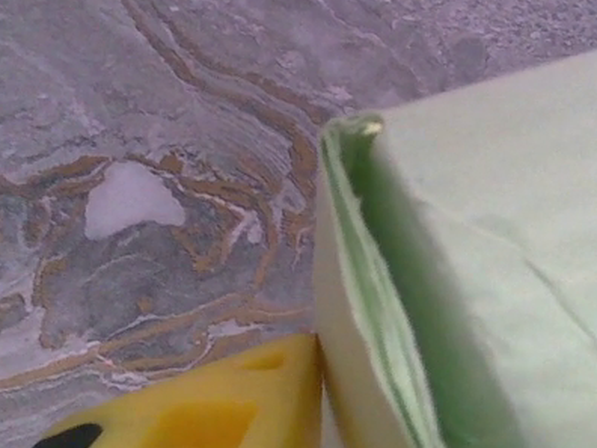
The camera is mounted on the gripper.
What's the image-vertical offset of the pale green paper box @ 581,257 from the gripper's line in the wrist camera?
[A] 2.8 centimetres down
[B] 2.8 centimetres up
Answer: [B] 2.8 centimetres up
Could you work out how far sideways the hand has to go to line up with the pale green paper box @ 581,257?
[A] 2.4 centimetres to the left
[B] 2.4 centimetres to the right
Answer: [B] 2.4 centimetres to the right
what is distance of the pale green paper box @ 581,257 to the camera
[A] 11.6 centimetres
[B] 7.2 centimetres
[C] 18.7 centimetres
[D] 4.5 centimetres
Answer: [B] 7.2 centimetres
